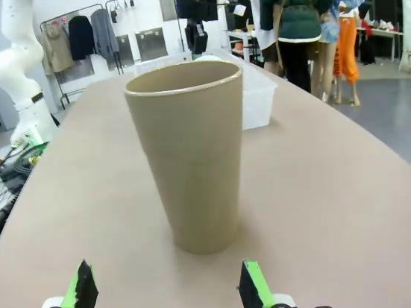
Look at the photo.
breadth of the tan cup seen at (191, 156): 7.1 cm
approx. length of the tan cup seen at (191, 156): 17.1 cm
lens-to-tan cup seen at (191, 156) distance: 17.8 cm
